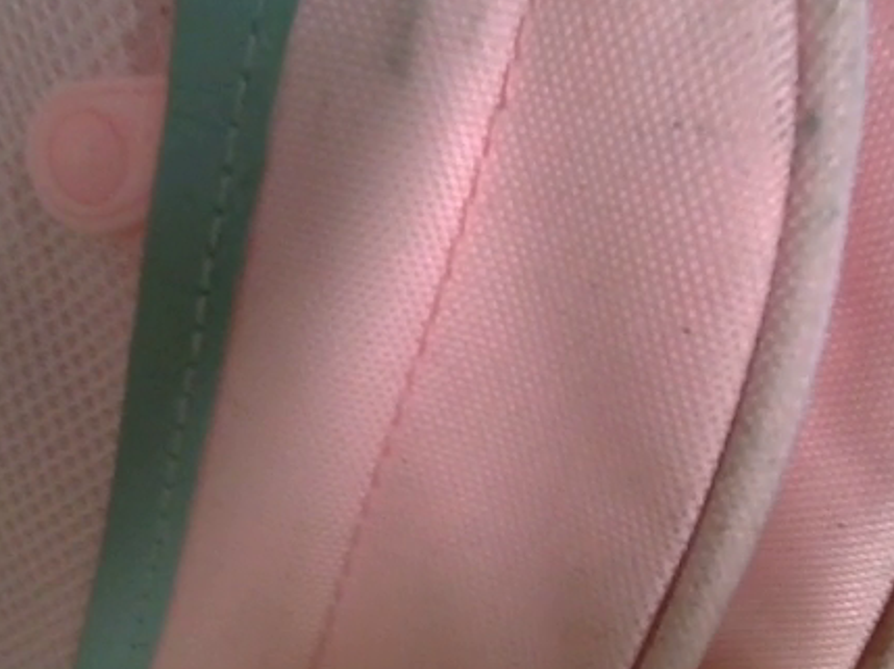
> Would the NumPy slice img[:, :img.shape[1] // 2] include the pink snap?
Yes.
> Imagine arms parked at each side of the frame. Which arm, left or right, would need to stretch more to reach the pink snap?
Right.
